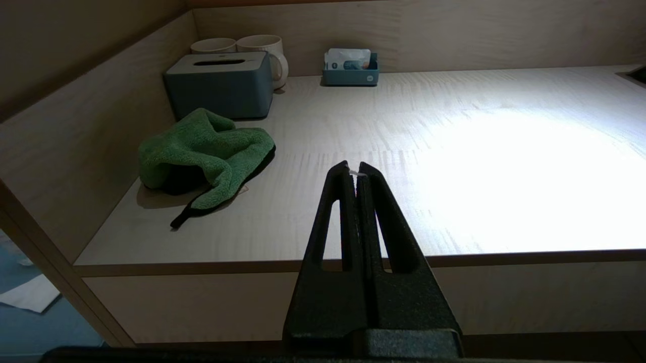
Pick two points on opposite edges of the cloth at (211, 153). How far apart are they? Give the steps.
Physical size ≈ 14.8 cm
Opposite edges: (159, 188), (251, 128)
Apparent size = √((251 − 159)² + (188 − 128)²) = 110 px
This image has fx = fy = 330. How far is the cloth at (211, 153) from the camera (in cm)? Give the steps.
Depth = focal length × physical size ÷ apparent size = 330 × 14.8 ÷ 110 = 44.4 cm
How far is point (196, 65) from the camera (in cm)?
55.4
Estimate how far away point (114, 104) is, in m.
0.41
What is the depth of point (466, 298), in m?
0.38
